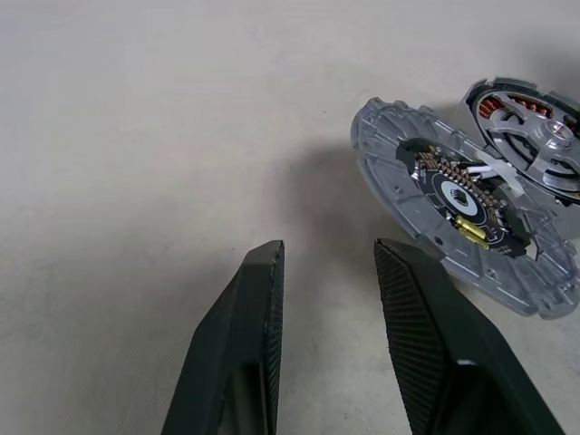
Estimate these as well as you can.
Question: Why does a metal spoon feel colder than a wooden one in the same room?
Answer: Metal conducts heat away from your hand faster than wood does.

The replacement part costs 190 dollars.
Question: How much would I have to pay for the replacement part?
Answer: 190 dollars

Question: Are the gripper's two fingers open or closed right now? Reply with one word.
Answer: Open

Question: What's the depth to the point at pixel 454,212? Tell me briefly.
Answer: About 0.128 meters from the camera.

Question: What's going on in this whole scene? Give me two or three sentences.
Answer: Two black gripper fingers come in from the bottom of the view over a mostly bare, light-coloured surface. On the right is a grey disc-like piece with circuitry in its middle, next to a rounder part containing copper-coloured coils. Soft shadows fall across the surface.

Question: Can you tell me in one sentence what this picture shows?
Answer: A dark two-fingered gripper reaches over a pale surface toward a grey disc-shaped device with exposed electronics and a round part with copper-coloured coils.

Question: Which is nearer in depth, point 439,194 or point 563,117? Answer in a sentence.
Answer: The nearer one is point 439,194.

